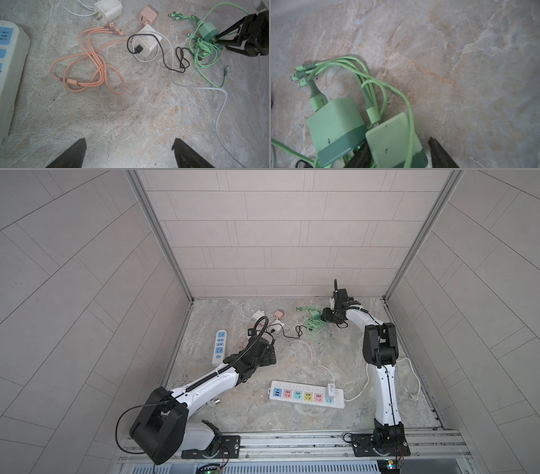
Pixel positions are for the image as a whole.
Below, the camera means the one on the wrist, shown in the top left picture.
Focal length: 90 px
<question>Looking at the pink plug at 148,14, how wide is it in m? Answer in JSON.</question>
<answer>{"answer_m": 0.044}</answer>
